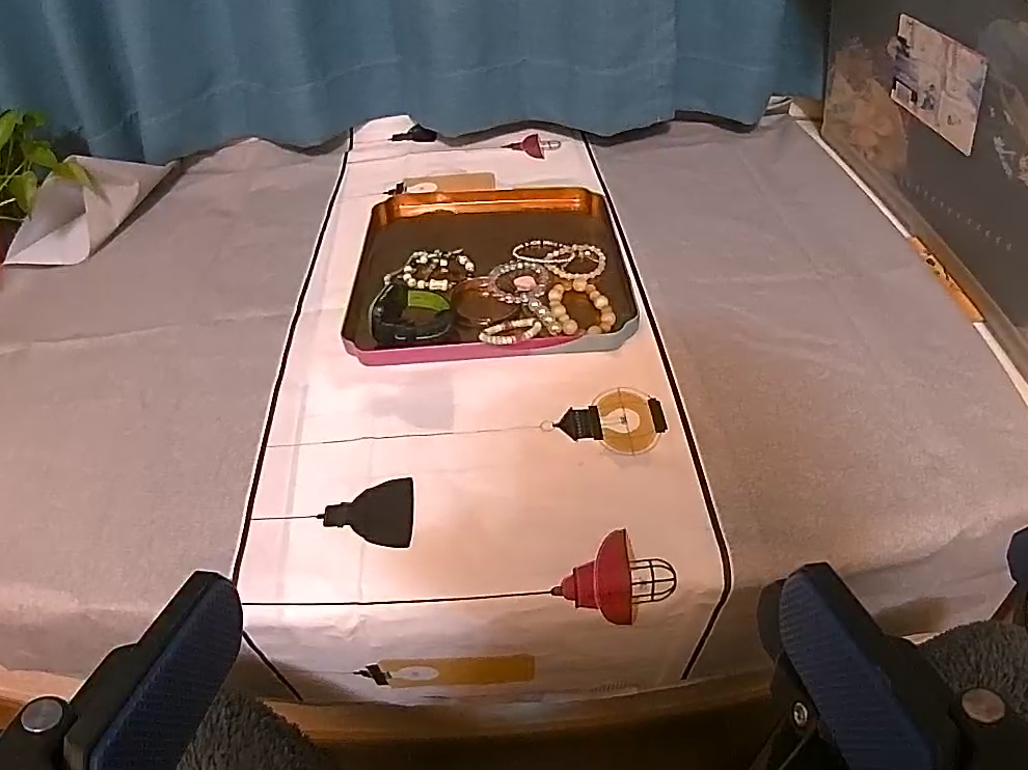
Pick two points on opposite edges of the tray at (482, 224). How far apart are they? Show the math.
Actual size ≈ 26.1 cm
Edges: (354, 281), (622, 266)
Size in pixels = √((622 - 354)² + (281 - 266)²) = 268 px
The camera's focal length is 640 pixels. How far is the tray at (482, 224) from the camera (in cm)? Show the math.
Distance = focal length · actual size / size in pixels = 640 · 26.1 / 268 = 62.3 cm
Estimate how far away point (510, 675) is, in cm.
44.1
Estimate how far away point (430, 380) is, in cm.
51.5
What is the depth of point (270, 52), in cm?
71.6
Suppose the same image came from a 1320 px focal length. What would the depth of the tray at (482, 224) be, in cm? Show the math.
Distance = focal length · actual size / size in pixels = 1320 · 26.1 / 268 = 128.6 cm
